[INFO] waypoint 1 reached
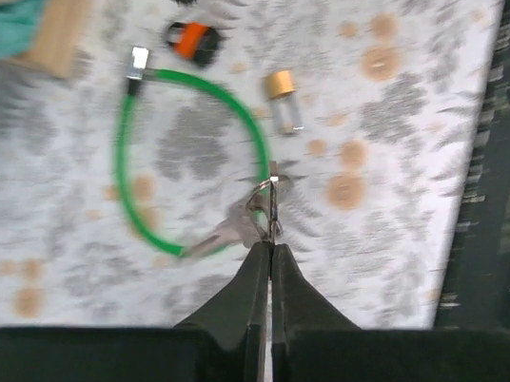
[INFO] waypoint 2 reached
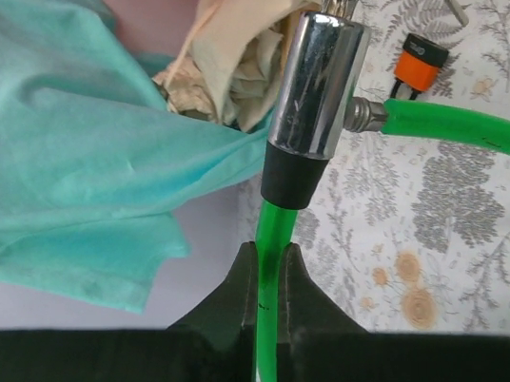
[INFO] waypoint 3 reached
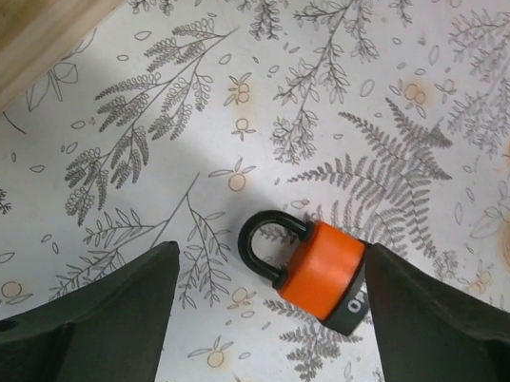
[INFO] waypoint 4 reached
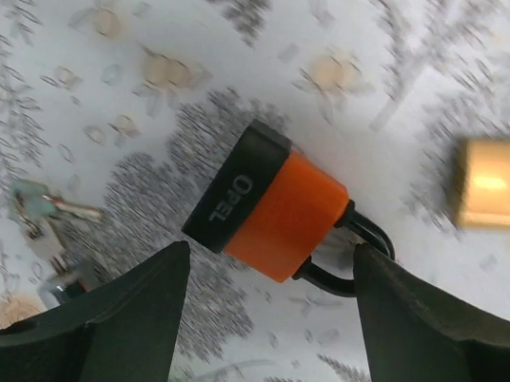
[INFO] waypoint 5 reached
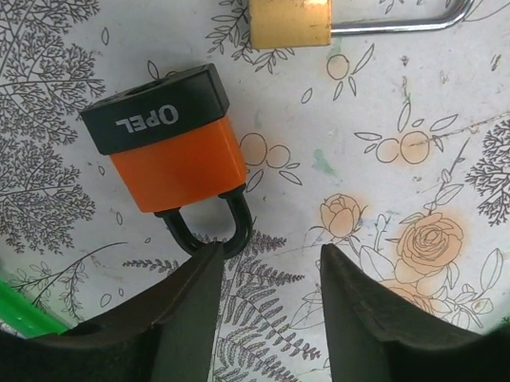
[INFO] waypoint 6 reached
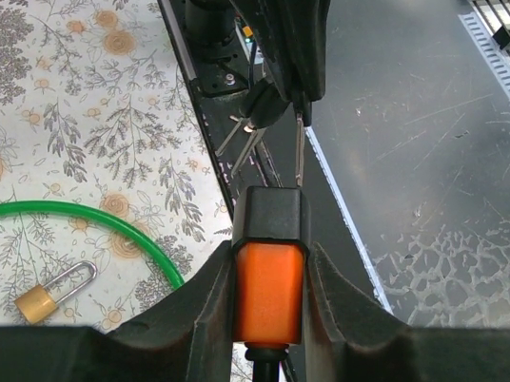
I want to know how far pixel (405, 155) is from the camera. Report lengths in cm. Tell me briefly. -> Close to 53.1 centimetres.
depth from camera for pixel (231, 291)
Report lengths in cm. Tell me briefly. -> Estimated at 10.7 centimetres.
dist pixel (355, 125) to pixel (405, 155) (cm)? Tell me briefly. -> Close to 7.7 centimetres.
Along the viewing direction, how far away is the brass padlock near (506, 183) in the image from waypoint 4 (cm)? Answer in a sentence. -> The depth is 12.4 centimetres.
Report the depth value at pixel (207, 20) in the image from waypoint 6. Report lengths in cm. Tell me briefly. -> Close to 49.5 centimetres.
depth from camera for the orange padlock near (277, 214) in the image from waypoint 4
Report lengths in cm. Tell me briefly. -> Around 13.3 centimetres.
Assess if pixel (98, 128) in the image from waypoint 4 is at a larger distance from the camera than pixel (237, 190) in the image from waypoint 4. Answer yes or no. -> yes
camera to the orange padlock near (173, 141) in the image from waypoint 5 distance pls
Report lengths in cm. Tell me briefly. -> Roughly 13.3 centimetres from the viewpoint.
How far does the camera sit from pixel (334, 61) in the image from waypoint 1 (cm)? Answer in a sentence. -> The depth is 45.7 centimetres.
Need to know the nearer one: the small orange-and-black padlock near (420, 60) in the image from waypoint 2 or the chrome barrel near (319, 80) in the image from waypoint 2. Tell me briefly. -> Should be the chrome barrel.
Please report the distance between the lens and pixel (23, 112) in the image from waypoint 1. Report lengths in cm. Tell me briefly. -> Somewhere near 55.9 centimetres.
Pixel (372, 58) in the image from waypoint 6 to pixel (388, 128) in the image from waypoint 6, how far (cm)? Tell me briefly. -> About 12.0 centimetres apart.
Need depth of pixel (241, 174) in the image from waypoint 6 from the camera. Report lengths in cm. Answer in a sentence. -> The camera is 48.3 centimetres from pixel (241, 174) in the image from waypoint 6.
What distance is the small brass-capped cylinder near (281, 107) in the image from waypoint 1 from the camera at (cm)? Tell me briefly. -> Roughly 46.5 centimetres.
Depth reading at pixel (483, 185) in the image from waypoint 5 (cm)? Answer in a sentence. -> I'd say 15.4 centimetres.
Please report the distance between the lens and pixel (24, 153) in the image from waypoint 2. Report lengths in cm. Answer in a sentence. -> It's roughly 41.6 centimetres from the lens.
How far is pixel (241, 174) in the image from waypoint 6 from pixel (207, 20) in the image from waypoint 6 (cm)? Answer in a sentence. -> I'd say 19.0 centimetres.
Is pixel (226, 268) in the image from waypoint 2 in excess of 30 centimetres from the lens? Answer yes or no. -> yes
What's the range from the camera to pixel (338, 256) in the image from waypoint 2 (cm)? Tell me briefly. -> About 48.9 centimetres from the camera.
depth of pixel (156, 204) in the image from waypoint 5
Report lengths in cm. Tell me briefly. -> Somewhere near 14.3 centimetres.
